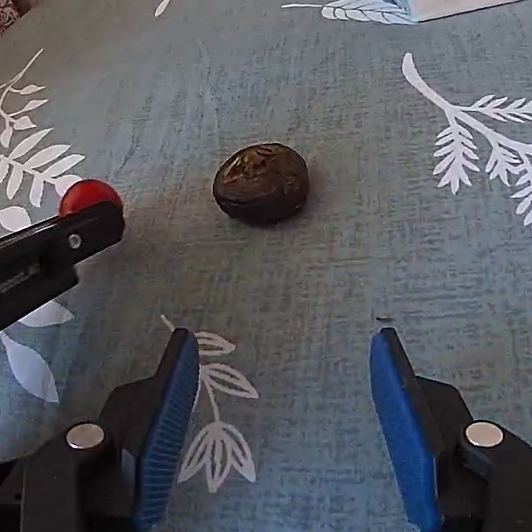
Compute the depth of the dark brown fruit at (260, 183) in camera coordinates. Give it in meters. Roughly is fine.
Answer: That's 0.20 m.
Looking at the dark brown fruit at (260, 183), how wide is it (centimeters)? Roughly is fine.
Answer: Close to 4 cm.
